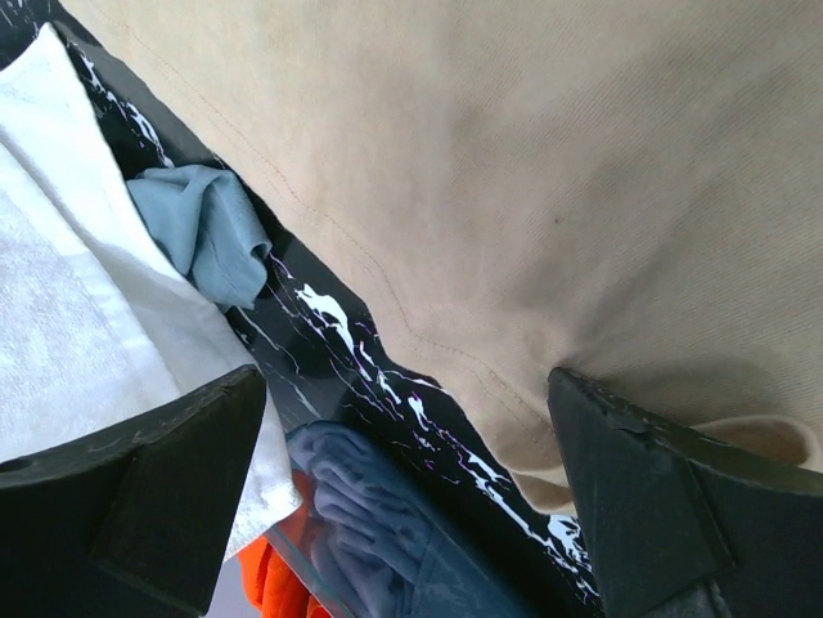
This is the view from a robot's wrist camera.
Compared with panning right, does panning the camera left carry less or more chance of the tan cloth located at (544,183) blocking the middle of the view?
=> Less
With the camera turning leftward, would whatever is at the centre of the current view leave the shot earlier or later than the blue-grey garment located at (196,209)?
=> Earlier
